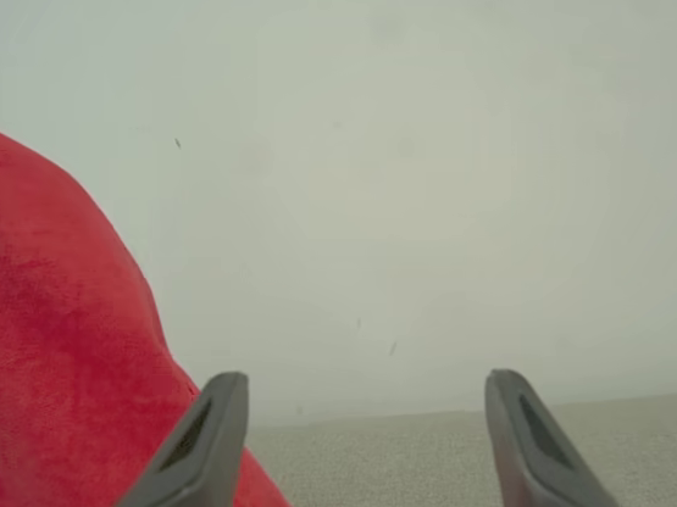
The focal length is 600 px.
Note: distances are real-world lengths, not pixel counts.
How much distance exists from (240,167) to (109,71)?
15.1 cm

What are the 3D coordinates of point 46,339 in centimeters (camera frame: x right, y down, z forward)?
(-8.7, 2.6, 18.2)

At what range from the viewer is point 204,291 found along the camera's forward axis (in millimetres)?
650

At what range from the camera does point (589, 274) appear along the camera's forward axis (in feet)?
1.885

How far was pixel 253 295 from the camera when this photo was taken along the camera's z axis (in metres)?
0.643

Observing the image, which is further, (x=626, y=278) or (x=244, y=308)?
(x=244, y=308)

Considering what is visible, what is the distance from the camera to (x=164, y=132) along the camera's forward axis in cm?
61.2

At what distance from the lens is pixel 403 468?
1.332 ft

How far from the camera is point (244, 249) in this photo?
2.065 feet

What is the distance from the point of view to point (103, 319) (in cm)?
19.1

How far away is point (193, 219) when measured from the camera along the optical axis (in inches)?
24.84

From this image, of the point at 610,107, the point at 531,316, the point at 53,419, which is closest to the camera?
the point at 53,419

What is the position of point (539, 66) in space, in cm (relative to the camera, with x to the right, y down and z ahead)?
(17.9, -16.5, 53.8)

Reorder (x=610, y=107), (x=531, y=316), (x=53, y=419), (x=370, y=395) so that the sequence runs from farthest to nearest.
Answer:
(x=370, y=395) → (x=531, y=316) → (x=610, y=107) → (x=53, y=419)

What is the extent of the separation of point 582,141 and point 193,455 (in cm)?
53.8

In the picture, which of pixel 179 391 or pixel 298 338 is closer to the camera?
pixel 179 391

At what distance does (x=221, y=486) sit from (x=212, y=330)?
591 mm

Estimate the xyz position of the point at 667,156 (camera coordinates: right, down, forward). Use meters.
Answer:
(0.301, -0.089, 0.536)

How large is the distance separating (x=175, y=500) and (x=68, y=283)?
0.128 metres

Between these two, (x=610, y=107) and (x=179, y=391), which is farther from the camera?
(x=610, y=107)

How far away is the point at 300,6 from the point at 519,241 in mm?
295

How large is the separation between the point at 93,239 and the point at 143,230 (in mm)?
453

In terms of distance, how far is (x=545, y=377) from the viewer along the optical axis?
0.610m
